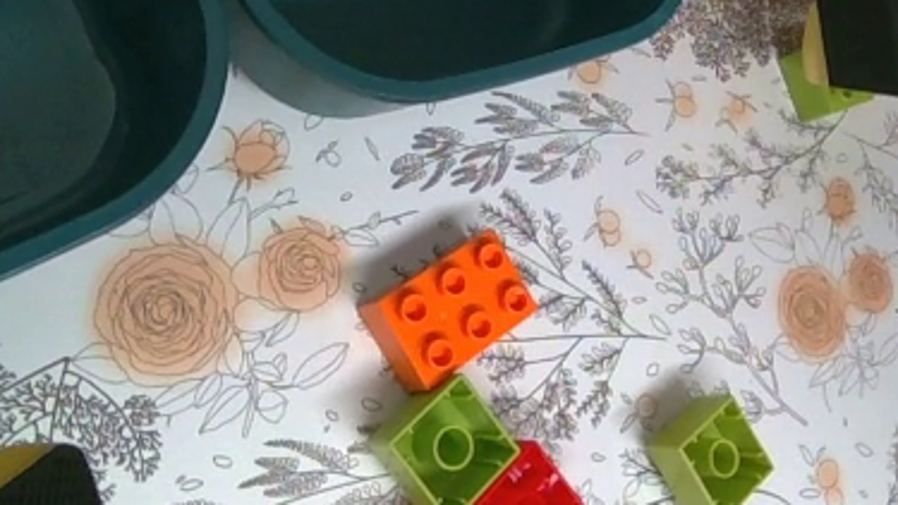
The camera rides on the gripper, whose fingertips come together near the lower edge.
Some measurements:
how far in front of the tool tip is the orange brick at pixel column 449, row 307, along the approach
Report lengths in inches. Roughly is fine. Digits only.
7
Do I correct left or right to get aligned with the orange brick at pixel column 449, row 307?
left
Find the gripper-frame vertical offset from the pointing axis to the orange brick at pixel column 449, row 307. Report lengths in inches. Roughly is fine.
4 down
